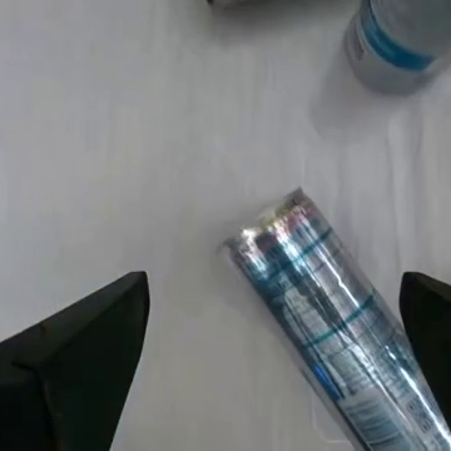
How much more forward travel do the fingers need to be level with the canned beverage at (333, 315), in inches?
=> Approx. 2.3 in.
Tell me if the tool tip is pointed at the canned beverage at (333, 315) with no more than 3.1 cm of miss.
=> No.
